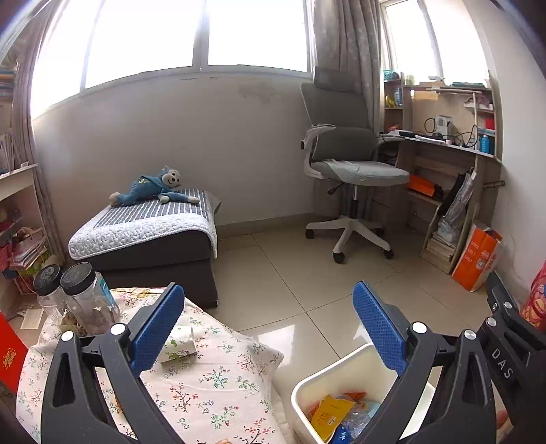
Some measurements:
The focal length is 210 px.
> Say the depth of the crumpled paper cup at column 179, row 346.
0.310 m
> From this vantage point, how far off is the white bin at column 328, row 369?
0.299 m
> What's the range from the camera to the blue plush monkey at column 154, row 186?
0.841 m
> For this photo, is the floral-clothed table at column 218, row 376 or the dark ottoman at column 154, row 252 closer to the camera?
The floral-clothed table
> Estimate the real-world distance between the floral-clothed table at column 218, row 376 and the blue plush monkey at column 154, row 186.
0.825 m
